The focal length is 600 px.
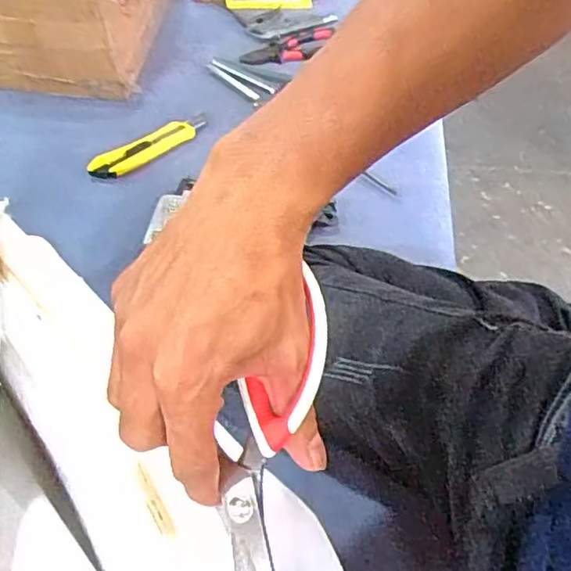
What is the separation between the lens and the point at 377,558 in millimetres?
482

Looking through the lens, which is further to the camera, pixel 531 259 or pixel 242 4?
pixel 531 259

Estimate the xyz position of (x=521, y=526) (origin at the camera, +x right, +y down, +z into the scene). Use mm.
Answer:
(150, 153, 383)

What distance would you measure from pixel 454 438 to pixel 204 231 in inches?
10.22

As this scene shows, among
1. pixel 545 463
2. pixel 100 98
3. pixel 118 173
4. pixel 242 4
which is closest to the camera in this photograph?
pixel 545 463

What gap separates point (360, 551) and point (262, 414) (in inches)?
10.62

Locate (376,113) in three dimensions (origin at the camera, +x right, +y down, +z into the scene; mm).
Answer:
(39, -74, 262)

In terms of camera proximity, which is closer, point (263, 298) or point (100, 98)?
point (263, 298)

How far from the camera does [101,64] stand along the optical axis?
776mm

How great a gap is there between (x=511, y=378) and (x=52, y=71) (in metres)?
0.69

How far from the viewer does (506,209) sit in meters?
1.75

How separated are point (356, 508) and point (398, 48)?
14.73 inches

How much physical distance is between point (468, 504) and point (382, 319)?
0.14 meters

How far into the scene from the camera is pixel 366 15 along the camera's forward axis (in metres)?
0.26

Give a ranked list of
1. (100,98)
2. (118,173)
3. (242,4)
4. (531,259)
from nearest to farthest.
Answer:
(118,173) < (100,98) < (242,4) < (531,259)

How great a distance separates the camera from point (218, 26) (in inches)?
35.91

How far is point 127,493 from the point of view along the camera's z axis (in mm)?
322

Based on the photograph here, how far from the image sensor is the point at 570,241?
1.67 meters

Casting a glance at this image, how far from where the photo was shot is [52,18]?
728 mm

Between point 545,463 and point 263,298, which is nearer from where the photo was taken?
point 263,298

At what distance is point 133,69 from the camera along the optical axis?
31.29 inches

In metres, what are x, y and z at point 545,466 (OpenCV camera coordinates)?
(0.161, 0.112, 0.373)

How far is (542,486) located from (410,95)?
255mm
